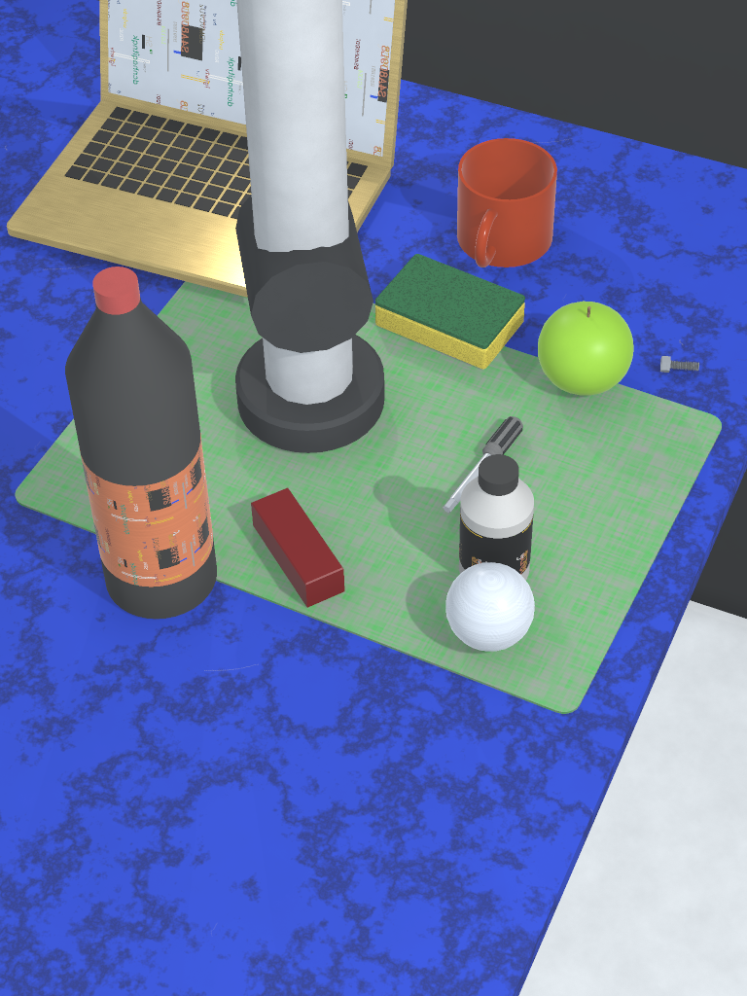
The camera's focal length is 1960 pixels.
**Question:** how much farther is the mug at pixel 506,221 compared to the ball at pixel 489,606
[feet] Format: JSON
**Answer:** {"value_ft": 1.0}

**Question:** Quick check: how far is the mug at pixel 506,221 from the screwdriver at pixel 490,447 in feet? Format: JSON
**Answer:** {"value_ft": 0.8}

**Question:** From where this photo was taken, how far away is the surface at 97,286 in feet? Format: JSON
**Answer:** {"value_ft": 4.3}

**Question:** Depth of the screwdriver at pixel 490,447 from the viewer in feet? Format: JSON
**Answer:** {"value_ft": 5.2}

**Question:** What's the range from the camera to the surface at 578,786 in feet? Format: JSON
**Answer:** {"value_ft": 4.6}

